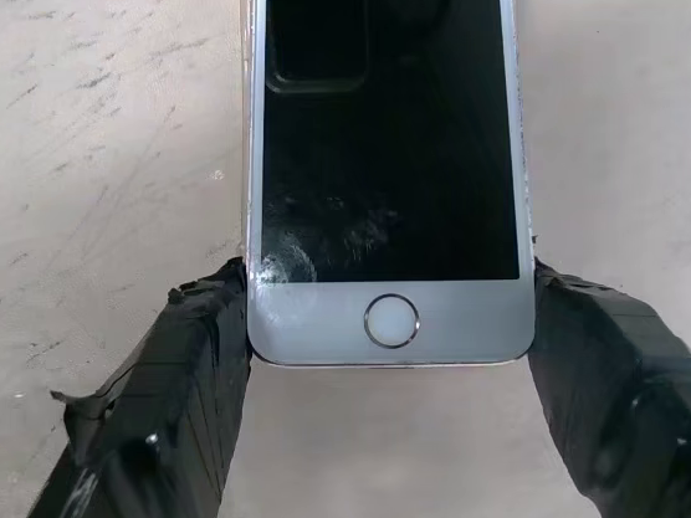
The camera is separated from the surface at (315,291) by 0.094 metres.
As the crow flies, the surface at (194,358) to the surface at (279,188) is 0.040 metres.
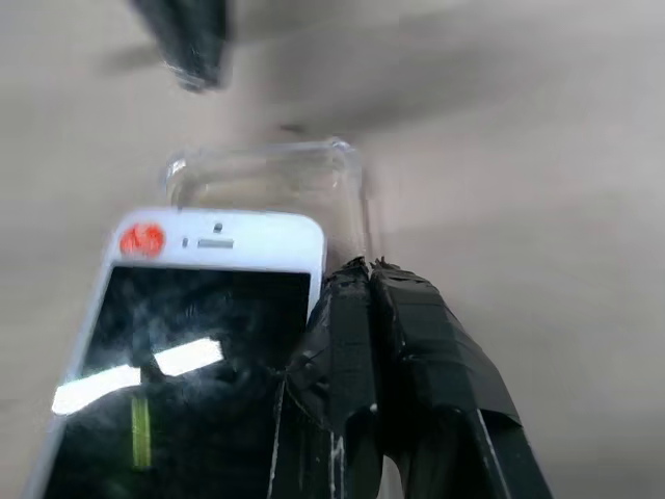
The camera is separated from the surface at (514,221) by 0.117 metres.
As the crow flies, the surface at (514,221) to the surface at (221,346) is 0.086 metres.
